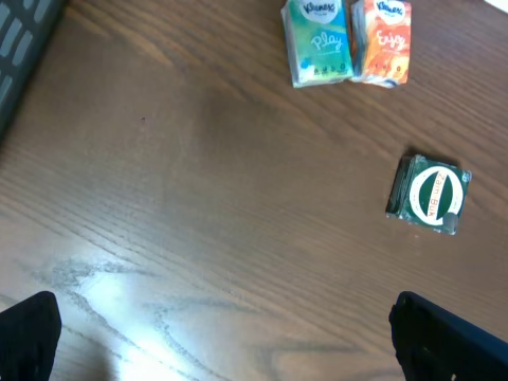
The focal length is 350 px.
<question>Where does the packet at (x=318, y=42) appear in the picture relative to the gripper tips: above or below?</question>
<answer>above</answer>
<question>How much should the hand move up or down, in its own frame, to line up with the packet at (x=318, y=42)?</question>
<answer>up 5.7 cm</answer>
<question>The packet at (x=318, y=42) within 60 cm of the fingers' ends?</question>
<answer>yep</answer>
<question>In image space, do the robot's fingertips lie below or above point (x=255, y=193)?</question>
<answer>below</answer>
